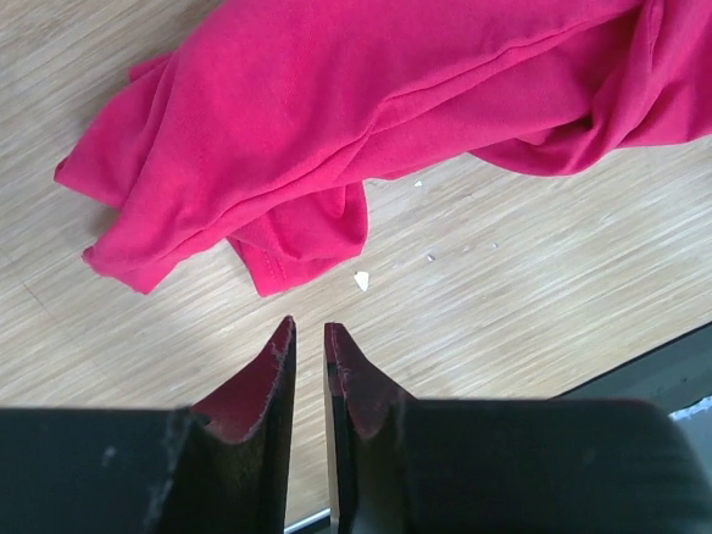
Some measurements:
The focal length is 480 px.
**Please find the distance between the cloth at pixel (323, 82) and the gripper's fingertips. Report lengths in centimetres. Roughly is fine. Write numbers in words.**
Eleven centimetres.

